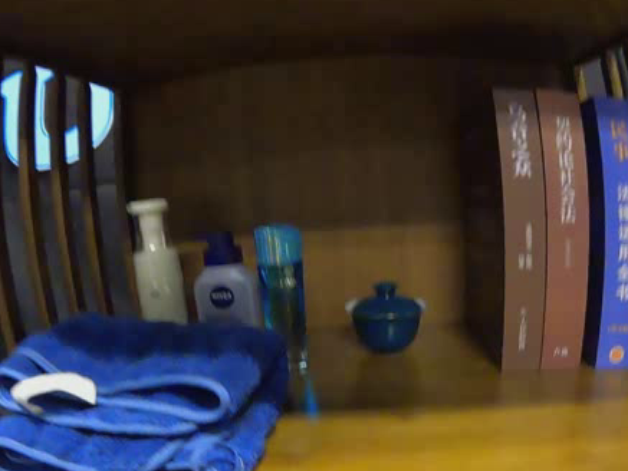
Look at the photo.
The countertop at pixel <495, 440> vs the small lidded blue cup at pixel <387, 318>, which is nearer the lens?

The countertop

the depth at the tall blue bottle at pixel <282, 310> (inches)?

~15.9 inches

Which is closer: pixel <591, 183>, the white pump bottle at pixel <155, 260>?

Pixel <591, 183>

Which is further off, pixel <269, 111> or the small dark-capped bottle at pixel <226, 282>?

Pixel <269, 111>

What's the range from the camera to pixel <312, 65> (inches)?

~20.7 inches

